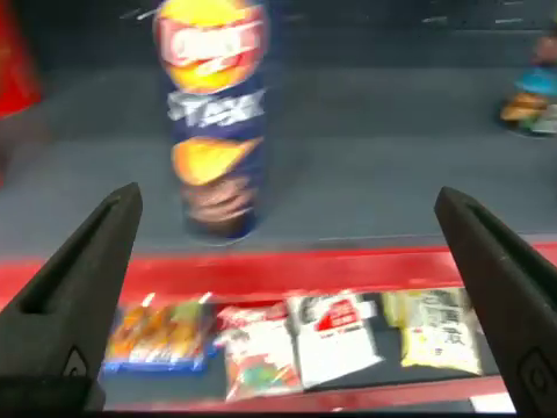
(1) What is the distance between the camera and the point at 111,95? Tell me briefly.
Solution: Approximately 42.7 cm.
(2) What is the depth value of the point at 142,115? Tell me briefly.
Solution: About 40.5 cm.
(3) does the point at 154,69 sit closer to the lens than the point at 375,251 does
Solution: No
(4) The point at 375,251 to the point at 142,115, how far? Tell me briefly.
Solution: That's roughly 27.9 cm.
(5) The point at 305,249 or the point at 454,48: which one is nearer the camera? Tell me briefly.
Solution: The point at 305,249 is nearer.
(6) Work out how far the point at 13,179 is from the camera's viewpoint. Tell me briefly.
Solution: I'd estimate 32.9 cm.
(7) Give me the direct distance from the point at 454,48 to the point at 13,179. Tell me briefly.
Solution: Just about 53.6 cm.
